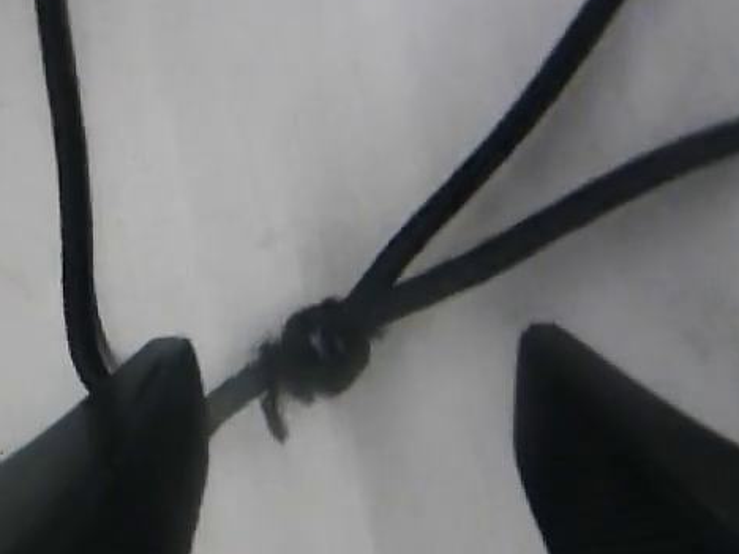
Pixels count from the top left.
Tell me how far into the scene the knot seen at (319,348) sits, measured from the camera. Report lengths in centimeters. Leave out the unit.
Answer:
19.4
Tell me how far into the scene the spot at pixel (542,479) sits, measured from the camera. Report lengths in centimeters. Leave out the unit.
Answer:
11.1
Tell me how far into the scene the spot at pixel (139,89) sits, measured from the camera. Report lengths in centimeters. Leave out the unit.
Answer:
20.1
